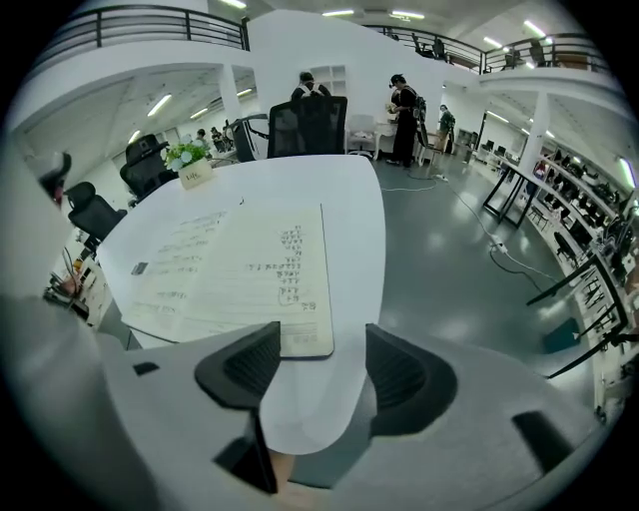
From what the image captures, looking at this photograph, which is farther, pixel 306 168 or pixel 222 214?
pixel 306 168

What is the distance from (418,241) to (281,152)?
134.3 cm

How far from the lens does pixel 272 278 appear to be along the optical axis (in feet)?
0.45

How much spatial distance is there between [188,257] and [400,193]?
219.7cm

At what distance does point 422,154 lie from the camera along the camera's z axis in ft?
7.83

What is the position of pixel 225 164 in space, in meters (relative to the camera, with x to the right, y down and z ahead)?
(-1.927, -1.722, 2.448)

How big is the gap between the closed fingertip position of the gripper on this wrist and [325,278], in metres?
0.04

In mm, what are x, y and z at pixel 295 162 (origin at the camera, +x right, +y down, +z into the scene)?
(-81, -271, 418)

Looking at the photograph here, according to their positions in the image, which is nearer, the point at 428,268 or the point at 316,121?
the point at 316,121

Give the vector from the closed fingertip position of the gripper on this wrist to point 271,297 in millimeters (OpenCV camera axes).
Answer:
(-38, -11, 19)

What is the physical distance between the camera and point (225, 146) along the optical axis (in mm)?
2668

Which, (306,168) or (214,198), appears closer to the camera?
(214,198)

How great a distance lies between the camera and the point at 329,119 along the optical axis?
65.2 centimetres

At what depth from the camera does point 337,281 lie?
0.14m

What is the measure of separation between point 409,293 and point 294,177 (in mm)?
1037

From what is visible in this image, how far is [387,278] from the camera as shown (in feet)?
3.39

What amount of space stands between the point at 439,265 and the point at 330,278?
4.433 feet

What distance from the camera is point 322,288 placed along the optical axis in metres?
0.13

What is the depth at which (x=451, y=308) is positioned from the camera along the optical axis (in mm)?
822

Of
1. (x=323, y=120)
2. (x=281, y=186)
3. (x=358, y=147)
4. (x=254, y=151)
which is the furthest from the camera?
(x=358, y=147)

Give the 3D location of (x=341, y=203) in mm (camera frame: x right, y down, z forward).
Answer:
(33, -75, 232)

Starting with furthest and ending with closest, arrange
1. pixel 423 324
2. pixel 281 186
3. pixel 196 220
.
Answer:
pixel 423 324 → pixel 281 186 → pixel 196 220

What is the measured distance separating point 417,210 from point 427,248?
23.77 inches

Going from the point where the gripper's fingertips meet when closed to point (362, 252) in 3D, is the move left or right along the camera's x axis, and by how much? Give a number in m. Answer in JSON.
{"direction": "right", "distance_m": 0.053}

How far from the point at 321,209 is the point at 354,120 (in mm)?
3525

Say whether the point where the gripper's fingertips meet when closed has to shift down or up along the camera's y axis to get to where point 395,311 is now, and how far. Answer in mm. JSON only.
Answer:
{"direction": "down", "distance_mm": 346}

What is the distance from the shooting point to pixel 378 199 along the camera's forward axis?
0.773 ft
